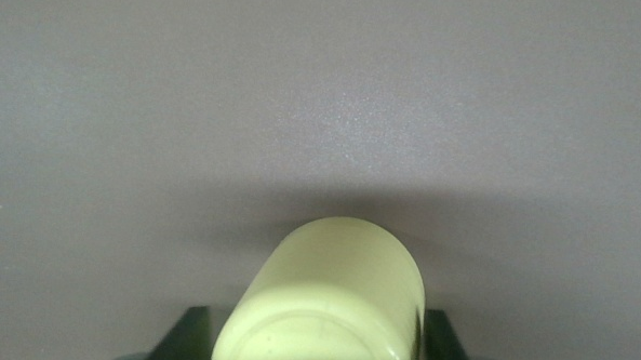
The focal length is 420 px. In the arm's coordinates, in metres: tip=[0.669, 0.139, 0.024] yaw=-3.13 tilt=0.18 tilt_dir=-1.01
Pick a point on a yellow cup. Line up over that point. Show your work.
Yellow cup: at (316, 349)
Going straight down, the gripper lands at: (321, 324)
Gap right in the picture ≈ 0.009 m
Gap up in the picture ≈ 0.013 m (measured parallel to the ground, though from here the point appears below the landing spot)
Picture right, in the arm's axes = (cos(yaw), sin(yaw)) = (cos(-3.13), sin(-3.13)) = (-1.000, -0.012)
Picture up, in the arm's axes = (-sin(yaw), cos(yaw)) = (0.012, -1.000)
Move = gap right · picture right + gap up · picture up = 0.009 · (-1.000, -0.012) + 0.013 · (0.012, -1.000) = (-0.009, -0.013) m
Goal = tip + move = (0.669, 0.139) + (-0.009, -0.013) = (0.660, 0.126) m
Distance to move = √((-0.009)² + (-0.013)²) = 0.016 m
Lined up before moving (within 0.02 m)? 0.016 < 0.02, so yes
